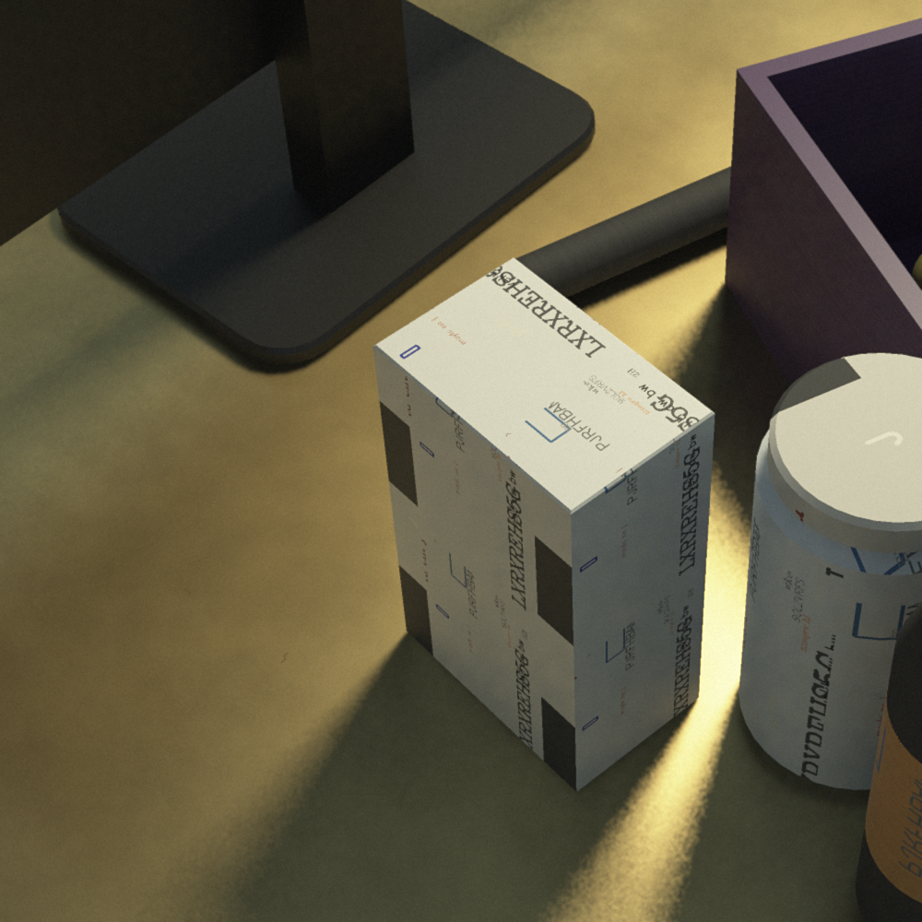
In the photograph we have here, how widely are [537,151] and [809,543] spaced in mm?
369

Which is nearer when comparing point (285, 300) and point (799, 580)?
point (799, 580)

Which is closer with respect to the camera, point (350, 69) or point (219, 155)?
point (350, 69)

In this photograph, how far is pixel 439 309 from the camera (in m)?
0.740

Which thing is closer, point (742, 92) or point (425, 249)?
point (742, 92)

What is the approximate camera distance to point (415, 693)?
2.736 ft

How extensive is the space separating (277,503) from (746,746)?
0.221 metres

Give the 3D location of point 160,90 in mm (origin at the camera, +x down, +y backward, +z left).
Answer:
(-155, -911, 125)

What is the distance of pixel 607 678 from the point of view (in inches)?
30.04

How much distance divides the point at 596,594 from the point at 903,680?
111 mm

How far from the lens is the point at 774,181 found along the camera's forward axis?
2.878 feet

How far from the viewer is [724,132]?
103.7 cm

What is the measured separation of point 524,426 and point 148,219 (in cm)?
35.5

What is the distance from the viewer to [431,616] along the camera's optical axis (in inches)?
32.41

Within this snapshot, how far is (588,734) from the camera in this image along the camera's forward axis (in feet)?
2.557

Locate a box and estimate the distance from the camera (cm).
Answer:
(548,516), 69.4 cm

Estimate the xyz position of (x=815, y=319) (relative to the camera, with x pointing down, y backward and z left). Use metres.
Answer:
(-0.057, -0.878, -0.143)

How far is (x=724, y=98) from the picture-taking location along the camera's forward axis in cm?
105.3
